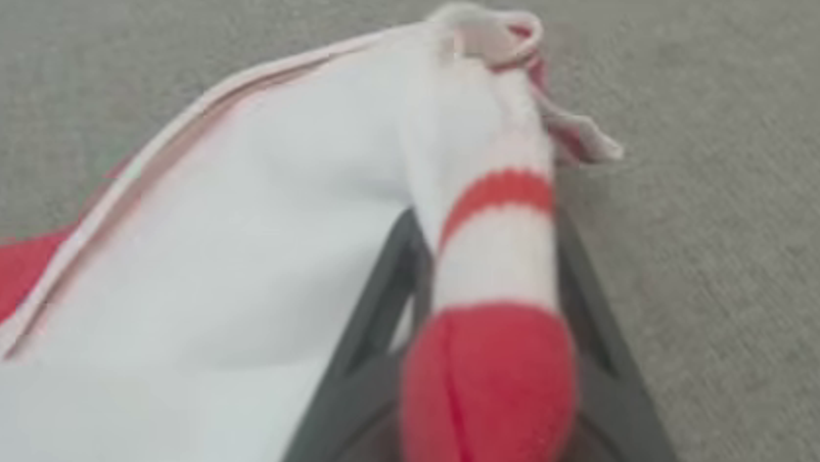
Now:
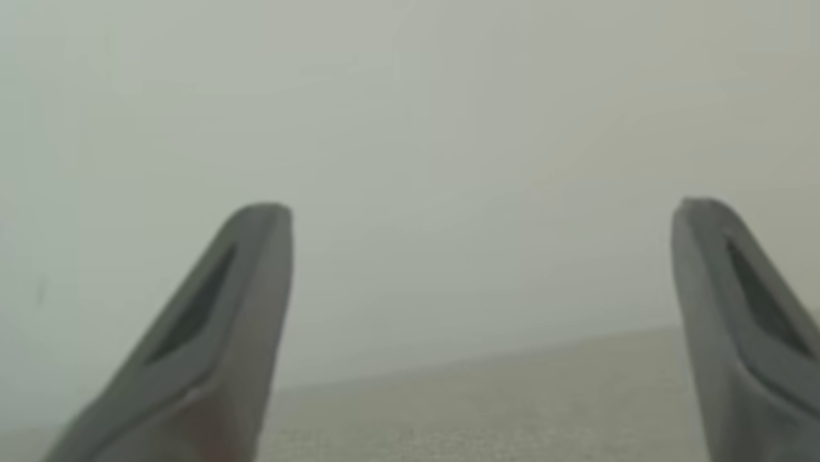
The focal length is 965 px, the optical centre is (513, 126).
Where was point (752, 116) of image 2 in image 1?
out of view
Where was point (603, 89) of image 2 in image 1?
out of view
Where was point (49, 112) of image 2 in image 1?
out of view
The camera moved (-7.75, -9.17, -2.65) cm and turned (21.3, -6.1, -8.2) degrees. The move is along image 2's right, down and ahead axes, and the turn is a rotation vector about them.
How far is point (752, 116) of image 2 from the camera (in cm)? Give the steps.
In image 1: out of view, so can't triangulate
Estimated depth ≈ 55.5 cm
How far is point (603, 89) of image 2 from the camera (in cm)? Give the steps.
In image 1: out of view, so can't triangulate
Estimated depth ≈ 53.4 cm
